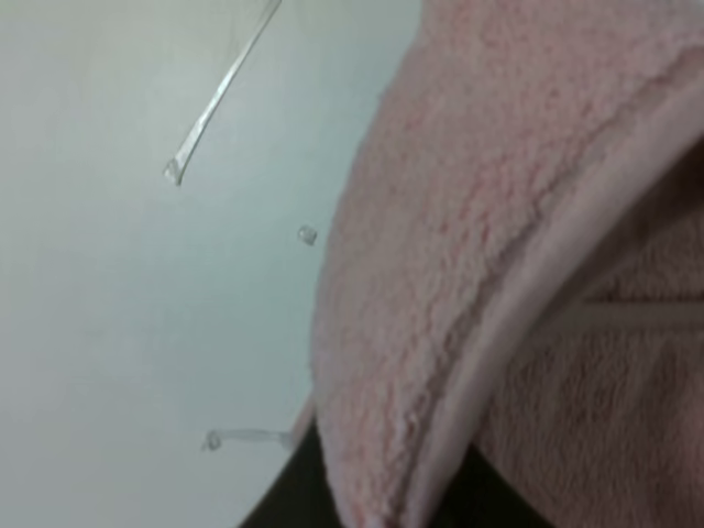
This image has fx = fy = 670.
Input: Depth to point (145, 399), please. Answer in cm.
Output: 25.7
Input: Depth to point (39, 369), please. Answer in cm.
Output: 26.4
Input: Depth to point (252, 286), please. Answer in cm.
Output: 24.4
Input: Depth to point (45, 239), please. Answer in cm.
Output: 26.0
